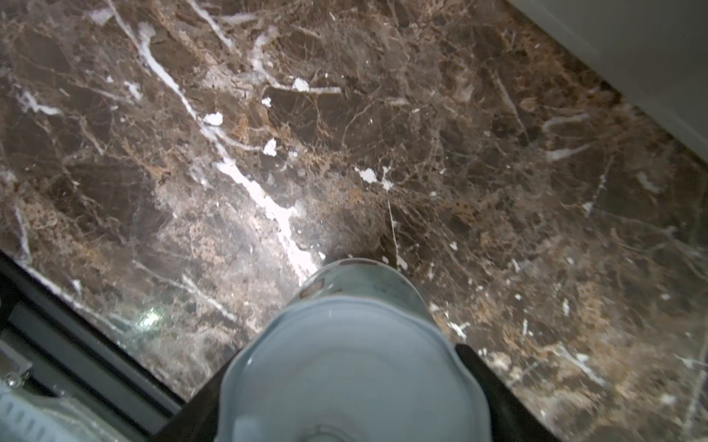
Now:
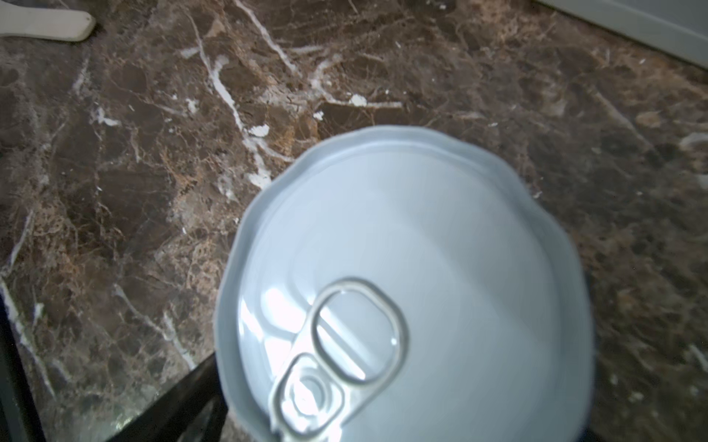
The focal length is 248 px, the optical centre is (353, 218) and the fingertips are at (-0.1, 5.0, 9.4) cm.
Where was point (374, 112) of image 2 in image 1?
[317, 98]
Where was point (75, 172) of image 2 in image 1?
[40, 168]
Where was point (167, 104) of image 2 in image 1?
[104, 88]
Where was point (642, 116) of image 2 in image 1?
[524, 102]
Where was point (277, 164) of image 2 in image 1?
[239, 153]
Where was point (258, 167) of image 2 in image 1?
[223, 156]
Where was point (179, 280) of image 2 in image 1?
[186, 253]
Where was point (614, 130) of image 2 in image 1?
[503, 115]
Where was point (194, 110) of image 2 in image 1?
[138, 96]
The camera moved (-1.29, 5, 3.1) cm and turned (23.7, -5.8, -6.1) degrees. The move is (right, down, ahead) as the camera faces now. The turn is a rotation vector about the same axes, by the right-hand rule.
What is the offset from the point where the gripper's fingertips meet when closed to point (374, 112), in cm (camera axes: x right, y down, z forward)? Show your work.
Match in image 1: (317, 98)
Lens distortion: small
With the camera's turn undone = (317, 98) rotated by (-23.7, 5.8, 6.1) degrees = (351, 208)
Disparity in y = 208 - 112 = 96 px
Pixels from centre = 208 - 218 = -10 px
Depth = (focal length * move down - pixels from centre * move ahead) / disparity = (248 * 5 - (-10) * 3.1) / 96 = (1240 - (-31)) / 96 = 1271 / 96 = 13.2 cm
Right of the camera ~ 1.1 cm
Down from the camera ~ -5.3 cm
From the fingertips = (right, down, depth) - fingertips = (1.1, -5.3, 13.2) - (-0.1, 5.0, 9.4) = (1.2, -10.3, 3.8) cm
Between the fingers? no
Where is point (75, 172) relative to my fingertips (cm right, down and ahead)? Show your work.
Match in image 1: (40, 168)
Lens distortion: small
With the camera's turn undone = (40, 168) rotated by (-23.7, 5.8, 6.1) degrees = (104, 244)
Disparity in y = 244 - 172 = 72 px
Pixels from centre = 244 - 218 = 26 px
Depth = (focal length * move down - pixels from centre * move ahead) / disparity = (248 * 5 - 26 * 3.1) / 72 = (1240 - 80.6) / 72 = 1159.4 / 72 = 16.1 cm
Right of the camera ~ -18.1 cm
Down from the camera ~ -2.8 cm
From the fingertips = (right, down, depth) - fingertips = (-18.1, -2.8, 16.1) - (-0.1, 5.0, 9.4) = (-18.0, -7.8, 6.7) cm
Between the fingers? no
